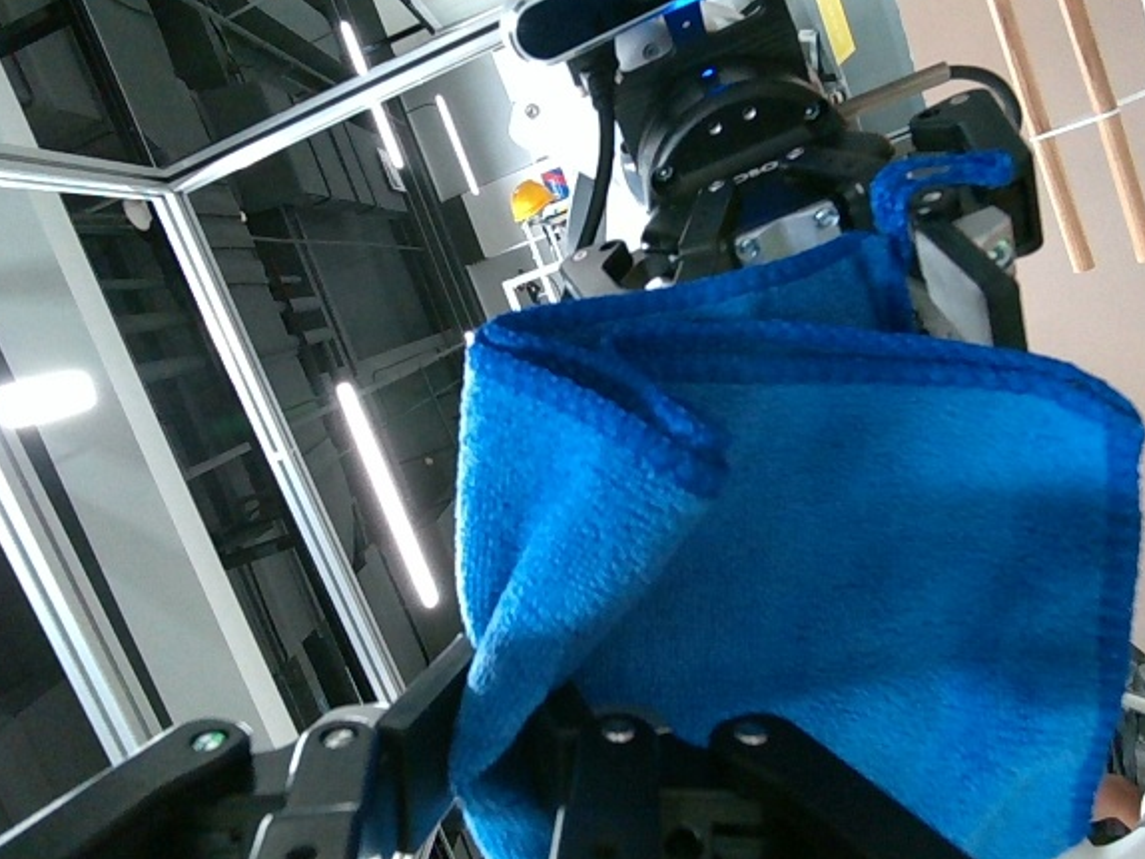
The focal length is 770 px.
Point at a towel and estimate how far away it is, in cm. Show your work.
Location: (745, 495)
Edges: (457, 511), (1138, 511)
Apparent size = 1138 - 457 = 681 px
Actual size: about 12.0 cm
Depth = focal length * actual size / apparent size = 770 * 12.0 / 681 = 13.6 cm
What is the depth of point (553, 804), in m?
0.09
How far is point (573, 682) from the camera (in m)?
0.13
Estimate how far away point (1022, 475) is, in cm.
13.6
